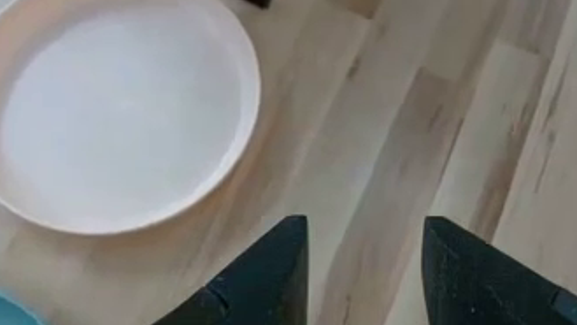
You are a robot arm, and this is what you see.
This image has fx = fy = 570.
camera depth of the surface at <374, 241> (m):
0.359
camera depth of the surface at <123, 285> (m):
0.345
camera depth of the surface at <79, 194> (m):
0.360
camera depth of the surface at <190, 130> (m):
0.376
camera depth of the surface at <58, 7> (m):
0.394
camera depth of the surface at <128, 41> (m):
0.396
